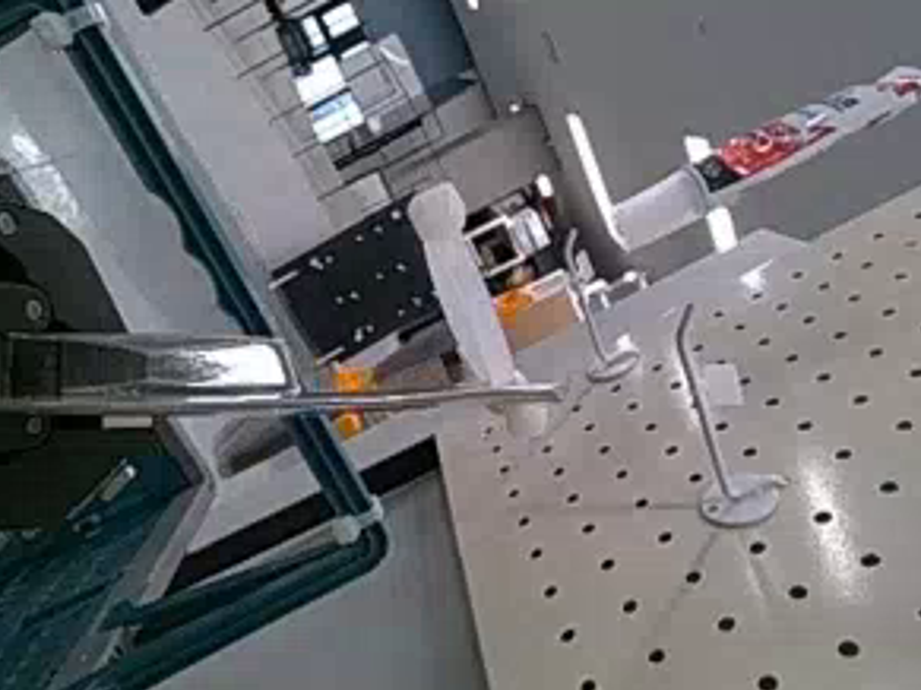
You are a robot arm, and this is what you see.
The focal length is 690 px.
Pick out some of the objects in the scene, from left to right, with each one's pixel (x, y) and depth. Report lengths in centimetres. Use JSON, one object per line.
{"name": "white metal hook stand", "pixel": [609, 365], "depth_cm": 46.7}
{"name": "white metal hook stand", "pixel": [745, 498], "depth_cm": 30.5}

